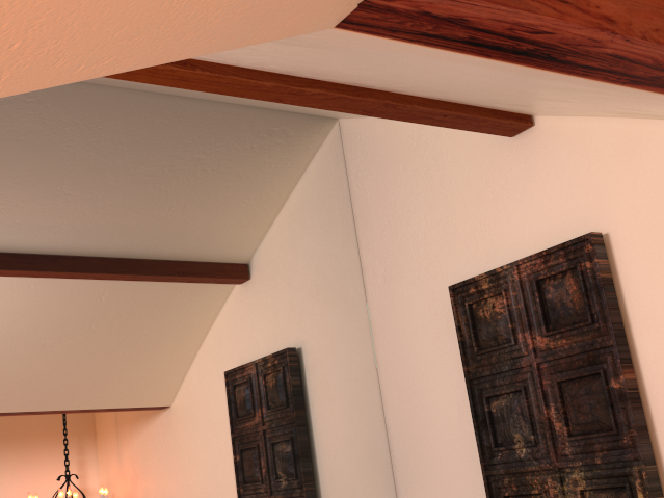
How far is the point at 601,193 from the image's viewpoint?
9.12 feet

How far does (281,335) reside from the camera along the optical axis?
345cm

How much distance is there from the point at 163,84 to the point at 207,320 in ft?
3.68

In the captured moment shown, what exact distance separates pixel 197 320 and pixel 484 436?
1072 millimetres

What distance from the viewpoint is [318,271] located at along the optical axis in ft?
11.9

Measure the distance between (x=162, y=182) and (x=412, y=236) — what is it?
37.7 inches

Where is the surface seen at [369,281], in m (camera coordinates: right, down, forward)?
(0.15, 0.13, 3.72)

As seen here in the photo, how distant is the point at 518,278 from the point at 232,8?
2.22 metres

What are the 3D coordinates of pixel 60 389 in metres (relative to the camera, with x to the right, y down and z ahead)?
(-0.88, 0.45, 2.92)

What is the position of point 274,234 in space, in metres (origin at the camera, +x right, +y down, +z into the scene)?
(-0.22, -0.06, 3.59)

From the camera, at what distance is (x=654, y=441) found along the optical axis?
2573 millimetres

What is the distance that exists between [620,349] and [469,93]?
831 millimetres

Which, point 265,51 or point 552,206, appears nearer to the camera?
point 265,51

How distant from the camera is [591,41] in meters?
1.38

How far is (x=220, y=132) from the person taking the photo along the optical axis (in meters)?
3.62

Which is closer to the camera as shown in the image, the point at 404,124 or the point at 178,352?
the point at 178,352

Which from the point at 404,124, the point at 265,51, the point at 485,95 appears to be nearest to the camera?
the point at 265,51

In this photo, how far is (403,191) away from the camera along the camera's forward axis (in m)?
3.57

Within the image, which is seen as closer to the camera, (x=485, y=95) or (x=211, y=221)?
(x=485, y=95)

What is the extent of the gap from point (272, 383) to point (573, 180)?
1277mm

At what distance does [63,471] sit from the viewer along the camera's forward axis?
2849 mm

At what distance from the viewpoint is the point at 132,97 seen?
11.4 feet

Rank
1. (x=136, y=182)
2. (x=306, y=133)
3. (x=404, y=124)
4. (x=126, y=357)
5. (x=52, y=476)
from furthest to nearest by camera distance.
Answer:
1. (x=306, y=133)
2. (x=404, y=124)
3. (x=136, y=182)
4. (x=126, y=357)
5. (x=52, y=476)
